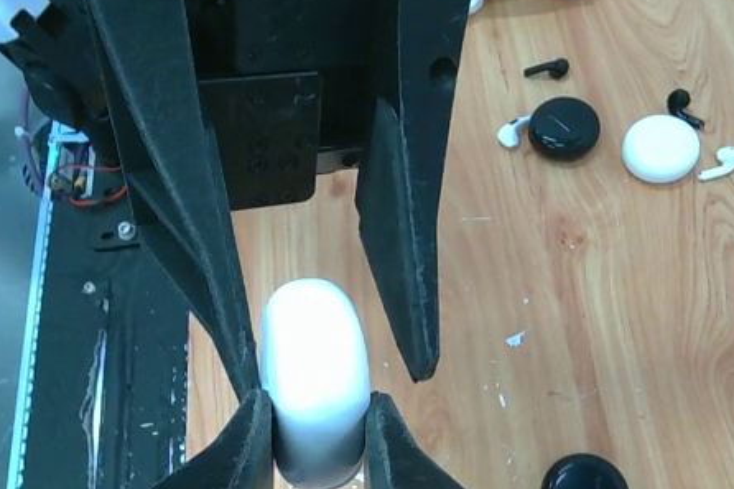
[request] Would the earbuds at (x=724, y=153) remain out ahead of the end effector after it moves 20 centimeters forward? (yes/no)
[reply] Yes.
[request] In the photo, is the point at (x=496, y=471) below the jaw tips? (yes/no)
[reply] Yes.
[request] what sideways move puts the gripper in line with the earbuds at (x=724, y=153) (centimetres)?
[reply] Right: 26 centimeters.
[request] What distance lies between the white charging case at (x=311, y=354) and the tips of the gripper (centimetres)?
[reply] 2 centimeters.
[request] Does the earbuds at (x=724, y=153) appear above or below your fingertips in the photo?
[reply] Above.
